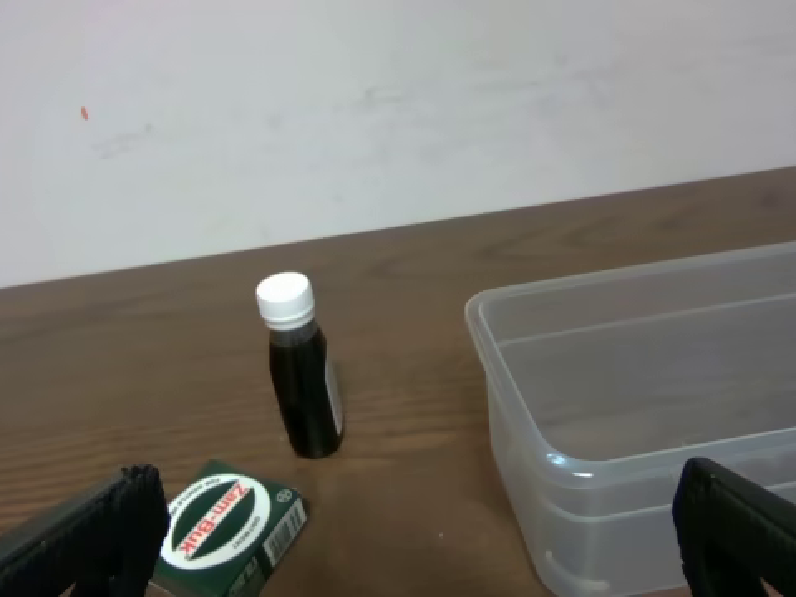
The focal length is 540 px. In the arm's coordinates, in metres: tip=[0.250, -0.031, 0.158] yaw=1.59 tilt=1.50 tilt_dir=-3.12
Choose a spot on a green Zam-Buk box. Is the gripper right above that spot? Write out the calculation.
Green Zam-Buk box: at (239, 516)
Where the gripper would land: below the image
Offset right in the image ≈ -0.099 m
Offset up in the image ≈ 0.119 m
Image right, in the arm's axes = (cos(yaw), sin(yaw)) = (cos(1.59), sin(1.59)) = (-0.019, 1.000)
Image up, in the arm's axes = (-sin(yaw), cos(yaw)) = (-1.000, -0.019)
Move = offset right × image right + offset up × image up = -0.099 × (-0.019, 1.000) + 0.119 × (-1.000, -0.019) = (-0.117, -0.101) m
New position = tip + move = (0.250, -0.031) + (-0.117, -0.101) = (0.133, -0.132) m
Distance to move = √((-0.117)² + (-0.101)²) = 0.155 m
Lined up (within 0.02 m)? 0.155 ≥ 0.02, so no
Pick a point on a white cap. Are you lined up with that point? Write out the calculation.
White cap: at (282, 291)
Where the gripper would land: below the image
Offset right in the image ≈ -0.073 m
Offset up in the image ≈ 0.195 m
Image right, in the arm's axes = (cos(yaw), sin(yaw)) = (cos(1.59), sin(1.59)) = (-0.019, 1.000)
Image up, in the arm's axes = (-sin(yaw), cos(yaw)) = (-1.000, -0.019)
Move = offset right × image right + offset up × image up = -0.073 × (-0.019, 1.000) + 0.195 × (-1.000, -0.019) = (-0.194, -0.077) m
New position = tip + move = (0.250, -0.031) + (-0.194, -0.077) = (0.056, -0.108) m
Distance to move = √((-0.194)² + (-0.077)²) = 0.209 m
Lined up (within 0.02 m)? 0.209 ≥ 0.02, so no
